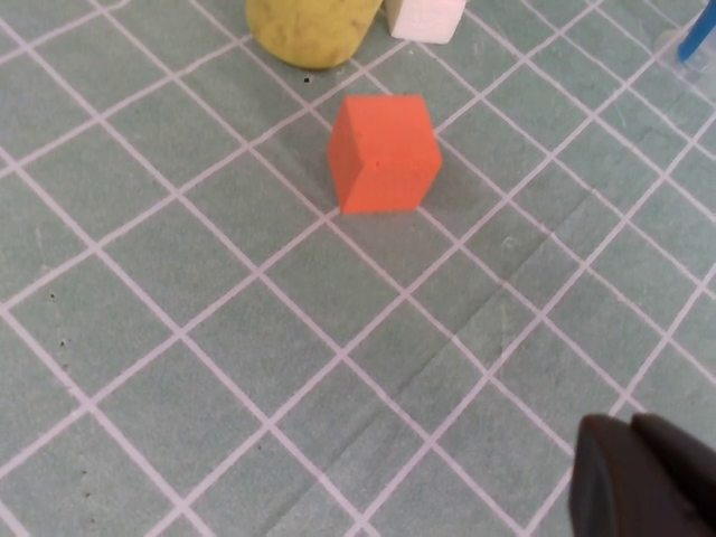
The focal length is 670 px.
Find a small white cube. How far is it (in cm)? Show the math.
Location: (426, 21)
Opposite edges: (388, 21), (459, 21)
Size in pixels = 459 - 388 = 71 px
True size ≈ 3.6 cm
Depth = focal length × true size / size in pixels = 670 × 3.6 / 71 = 34.0 cm
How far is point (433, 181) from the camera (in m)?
0.319
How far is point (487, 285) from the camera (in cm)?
30.0
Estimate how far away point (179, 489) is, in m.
0.229
